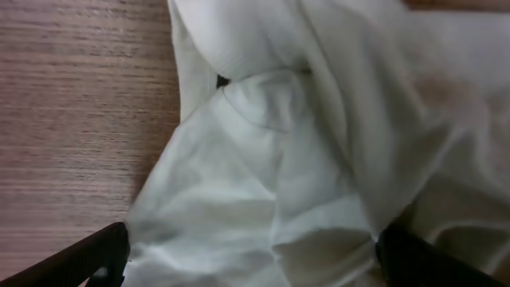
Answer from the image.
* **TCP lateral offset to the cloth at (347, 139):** 1.2 in right.
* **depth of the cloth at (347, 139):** 3.2 in.
